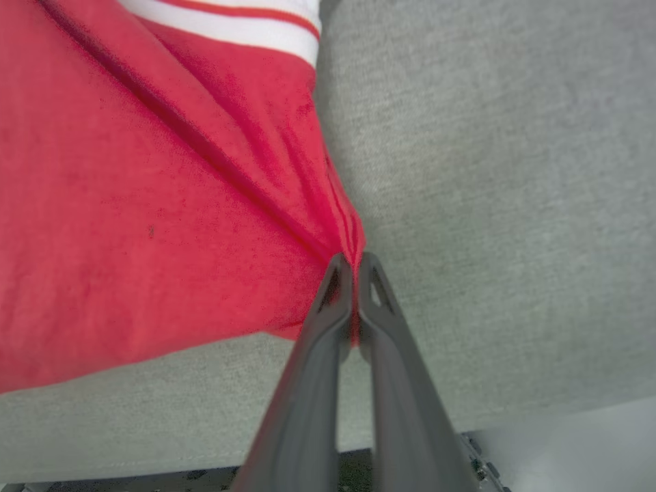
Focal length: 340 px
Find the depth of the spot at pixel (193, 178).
Its depth is about 12.6 centimeters.
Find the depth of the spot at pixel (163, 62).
Its depth is about 11.2 centimeters.
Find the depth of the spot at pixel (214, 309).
Its depth is about 13.3 centimeters.
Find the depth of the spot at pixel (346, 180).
Its depth is about 12.3 centimeters.
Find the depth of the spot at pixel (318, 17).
Its depth is about 10.7 centimeters.
